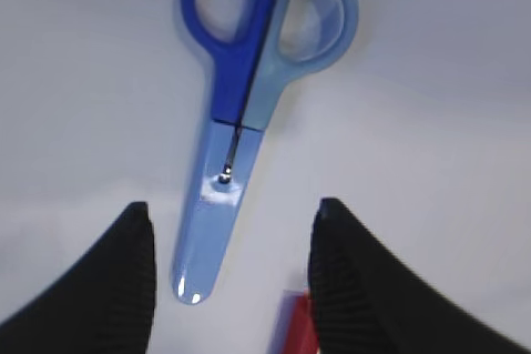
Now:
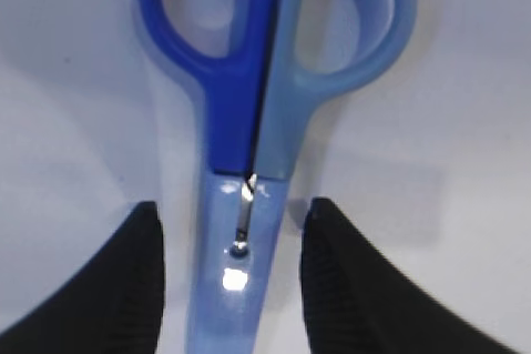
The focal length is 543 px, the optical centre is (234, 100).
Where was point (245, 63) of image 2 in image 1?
[245, 47]
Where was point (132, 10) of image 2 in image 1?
[173, 4]
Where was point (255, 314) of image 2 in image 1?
[229, 226]
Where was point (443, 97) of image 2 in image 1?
[370, 85]
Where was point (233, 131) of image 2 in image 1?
[231, 92]
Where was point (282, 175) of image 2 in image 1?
[260, 127]
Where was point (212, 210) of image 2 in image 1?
[208, 147]
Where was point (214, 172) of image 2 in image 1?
[214, 120]
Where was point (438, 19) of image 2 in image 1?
[371, 33]
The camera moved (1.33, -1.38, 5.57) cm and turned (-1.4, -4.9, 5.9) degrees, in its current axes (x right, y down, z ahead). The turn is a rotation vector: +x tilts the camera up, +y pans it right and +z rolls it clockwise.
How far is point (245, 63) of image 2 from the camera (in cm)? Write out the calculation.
Same point in image 1: (245, 47)
Lens distortion: small
Without the rotation = (245, 47) rotated by (1.4, 4.9, -5.9) degrees = (285, 30)
Parallax in x = 285 - 245 = 40 px
Pixels from centre = 285 - 234 = 51 px
Depth = (focal length * move right - pixels from centre * move ahead) / parallax = (543 * 1.33 - 51 * 5.57) / 40 = (722.19 - 284.07) / 40 = 438.12 / 40 = 11.0 cm
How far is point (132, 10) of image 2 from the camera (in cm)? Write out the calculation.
Same point in image 1: (173, 4)
Lens distortion: small
Without the rotation = (173, 4) rotated by (1.4, 4.9, -5.9) degrees = (209, -5)
Parallax in x = 209 - 132 = 77 px
Pixels from centre = 209 - 234 = -25 px
Depth = (focal length * move right - pixels from centre * move ahead) / parallax = (543 * 1.33 - (-25) * 5.57) / 77 = (722.19 - (-139.25)) / 77 = 861.44 / 77 = 11.2 cm
